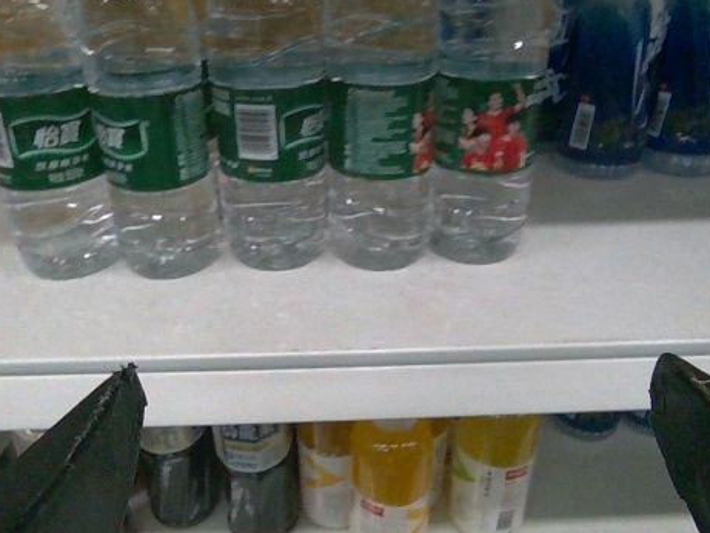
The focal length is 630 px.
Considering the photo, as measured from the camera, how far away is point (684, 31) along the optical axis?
1.546 feet

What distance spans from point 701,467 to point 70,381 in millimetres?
296

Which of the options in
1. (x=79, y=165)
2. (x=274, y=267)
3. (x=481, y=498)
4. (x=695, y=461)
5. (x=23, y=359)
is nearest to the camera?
(x=695, y=461)

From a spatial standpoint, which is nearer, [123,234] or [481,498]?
[123,234]

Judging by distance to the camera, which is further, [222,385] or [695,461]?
[222,385]

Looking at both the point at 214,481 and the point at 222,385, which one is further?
the point at 214,481

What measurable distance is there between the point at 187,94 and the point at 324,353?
158 millimetres

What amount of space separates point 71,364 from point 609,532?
0.485m

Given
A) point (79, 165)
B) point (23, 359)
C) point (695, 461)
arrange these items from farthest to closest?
point (79, 165)
point (23, 359)
point (695, 461)

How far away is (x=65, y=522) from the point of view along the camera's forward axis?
74mm

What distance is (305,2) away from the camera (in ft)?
1.039

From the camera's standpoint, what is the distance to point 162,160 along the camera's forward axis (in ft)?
1.099

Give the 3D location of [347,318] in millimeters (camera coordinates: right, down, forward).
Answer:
(-5, 29, 344)

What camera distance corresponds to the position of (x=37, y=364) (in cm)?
31.1

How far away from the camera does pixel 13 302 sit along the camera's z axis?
1.166 feet

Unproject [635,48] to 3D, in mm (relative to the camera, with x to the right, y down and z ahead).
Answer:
(207, -162, 459)

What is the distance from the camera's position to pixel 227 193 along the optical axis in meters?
0.370

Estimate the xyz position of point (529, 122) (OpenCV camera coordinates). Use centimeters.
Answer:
(9.7, -8.1, 34.9)

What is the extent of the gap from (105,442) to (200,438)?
46.2 centimetres

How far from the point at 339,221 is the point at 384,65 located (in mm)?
98

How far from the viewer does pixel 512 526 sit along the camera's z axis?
533 mm

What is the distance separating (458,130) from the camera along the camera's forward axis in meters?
0.351

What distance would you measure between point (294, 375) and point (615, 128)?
1.101 feet
